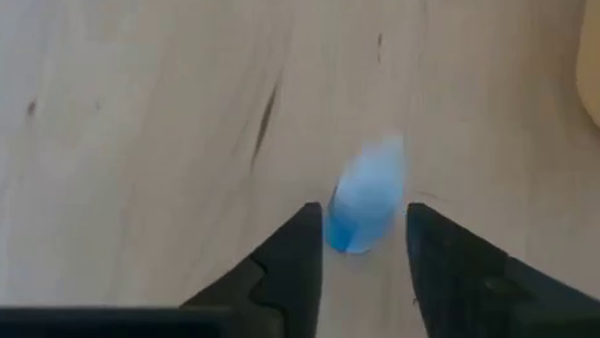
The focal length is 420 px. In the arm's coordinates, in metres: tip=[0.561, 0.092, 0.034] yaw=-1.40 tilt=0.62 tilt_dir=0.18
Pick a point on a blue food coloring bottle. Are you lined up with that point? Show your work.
Blue food coloring bottle: pixel (363, 202)
Going straight down, the gripper lands at: (356, 234)
Error right in the image ≈ 0.003 m
Error up in the image ≈ 0.010 m
Image right, in the arm's axes = (cos(yaw), sin(yaw)) = (cos(-1.40), sin(-1.40)) = (0.170, -0.985)
Image up, in the arm's axes = (-sin(yaw), cos(yaw)) = (0.985, 0.170)
Move = error right · image right + error up · image up = 0.003 · (0.170, -0.985) + 0.010 · (0.985, 0.170) = (0.010, -0.001) m
Goal = tip + move = (0.561, 0.092) + (0.010, -0.001) = (0.571, 0.091) m
Distance to move = √(0.010² + (-0.001)²) = 0.010 m
Lined up (within 0.02 m)? 0.010 < 0.02, so yes
